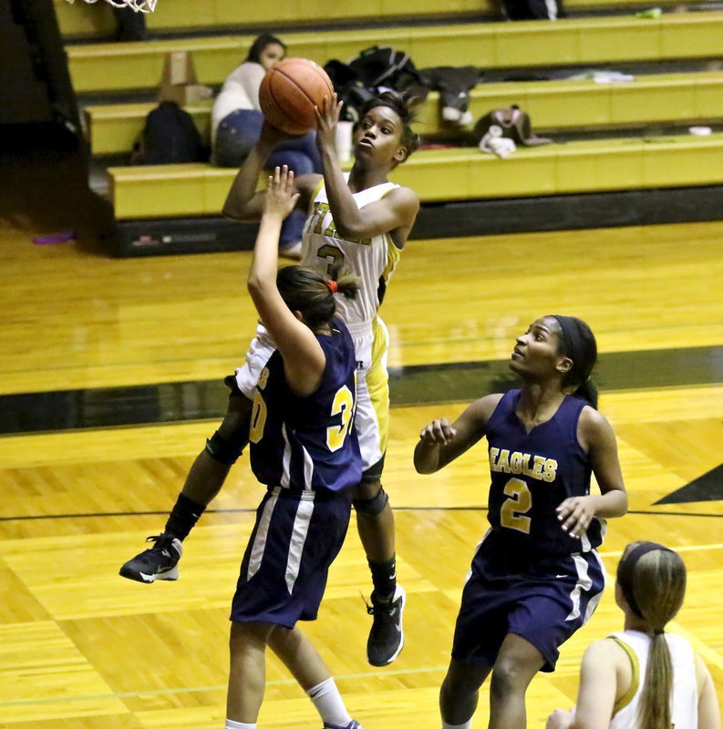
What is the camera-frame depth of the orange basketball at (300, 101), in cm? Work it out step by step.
Opposite edges: (295, 57), (295, 136)
Real span parallel to the image plane ≈ 22.6 cm
Span in pixels = 136 - 57 = 79 px
Focal length ≈ 2860 px
Distance = focal length * real span / span in pixels = 2860 * 22.6 / 79 = 818.2 cm
